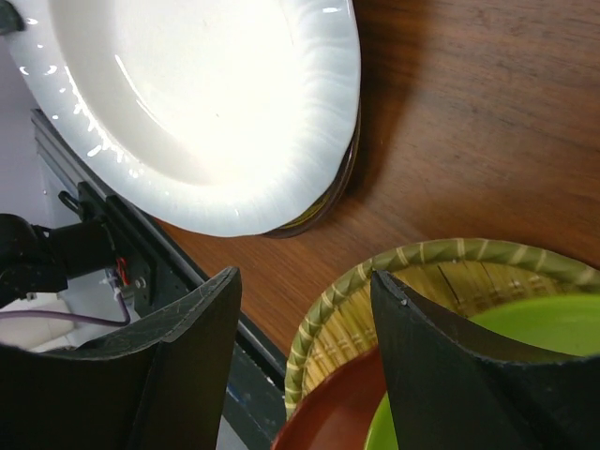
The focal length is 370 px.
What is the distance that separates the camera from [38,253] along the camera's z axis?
37.5cm

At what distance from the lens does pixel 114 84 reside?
0.743 feet

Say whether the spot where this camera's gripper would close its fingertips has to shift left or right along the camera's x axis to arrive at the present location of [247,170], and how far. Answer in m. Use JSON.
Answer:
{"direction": "left", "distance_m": 0.034}

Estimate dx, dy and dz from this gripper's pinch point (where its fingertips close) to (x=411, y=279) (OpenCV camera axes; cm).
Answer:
(4.6, 0.3, 0.8)

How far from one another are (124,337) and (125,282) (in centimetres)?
43.5

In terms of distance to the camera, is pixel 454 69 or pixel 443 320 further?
pixel 454 69

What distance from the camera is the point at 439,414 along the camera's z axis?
73 millimetres

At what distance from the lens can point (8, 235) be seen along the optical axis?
365mm

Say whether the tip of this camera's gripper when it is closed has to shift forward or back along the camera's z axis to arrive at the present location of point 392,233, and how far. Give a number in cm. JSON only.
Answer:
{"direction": "forward", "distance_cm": 4.3}

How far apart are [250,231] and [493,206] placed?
13.3cm

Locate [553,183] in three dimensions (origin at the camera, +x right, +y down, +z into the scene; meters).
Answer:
(0.093, -0.018, 0.137)

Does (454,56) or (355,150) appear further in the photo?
(355,150)

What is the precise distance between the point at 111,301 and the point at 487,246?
55.8 centimetres

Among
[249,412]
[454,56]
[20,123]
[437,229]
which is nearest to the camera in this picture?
[454,56]

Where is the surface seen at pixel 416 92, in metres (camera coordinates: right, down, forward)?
(0.049, -0.062, 0.164)

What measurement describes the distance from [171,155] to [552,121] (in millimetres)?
209

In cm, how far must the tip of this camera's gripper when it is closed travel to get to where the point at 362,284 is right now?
3.5

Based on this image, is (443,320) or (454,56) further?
(454,56)

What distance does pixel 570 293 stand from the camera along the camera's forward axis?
0.13 metres

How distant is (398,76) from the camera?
0.549 ft

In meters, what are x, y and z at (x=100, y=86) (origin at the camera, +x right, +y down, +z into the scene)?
(-0.127, -0.089, 0.224)

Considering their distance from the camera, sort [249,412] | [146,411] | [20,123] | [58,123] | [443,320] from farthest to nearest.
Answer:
[20,123]
[249,412]
[58,123]
[443,320]
[146,411]

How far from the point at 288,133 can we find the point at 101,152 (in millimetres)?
134

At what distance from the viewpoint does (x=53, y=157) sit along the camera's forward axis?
1.862ft

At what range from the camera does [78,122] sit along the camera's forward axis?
0.23 m

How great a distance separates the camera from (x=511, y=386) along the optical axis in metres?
0.05

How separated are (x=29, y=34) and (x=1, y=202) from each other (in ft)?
1.80
